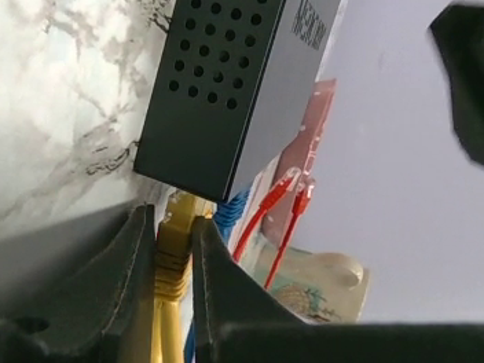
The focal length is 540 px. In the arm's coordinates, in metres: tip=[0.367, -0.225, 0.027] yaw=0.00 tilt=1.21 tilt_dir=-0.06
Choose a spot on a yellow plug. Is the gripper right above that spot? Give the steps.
Yellow plug: at (172, 244)
Where the gripper would land: (138, 213)
Offset right in the image: about -0.009 m (measured in the arm's xy plane; from this camera angle, the point appears right of the landing spot)
Offset up in the image: about 0.006 m (measured in the arm's xy plane; from this camera angle, the point appears below the landing spot)
Image right, in the arm's axes = (cos(yaw), sin(yaw)) = (cos(0.00), sin(0.00)) = (1.000, 0.000)
Image up, in the arm's axes = (-sin(yaw), cos(yaw)) = (0.000, 1.000)
Move = offset right * image right + offset up * image up = -0.009 * (1.000, 0.000) + 0.006 * (0.000, 1.000) = (-0.009, 0.006) m
New position = tip + move = (0.367, -0.225) + (-0.009, 0.006) = (0.358, -0.219) m
Distance to move = sqrt((-0.009)^2 + 0.006^2) = 0.011 m
Lined up (within 0.02 m)? 0.011 < 0.02, so yes
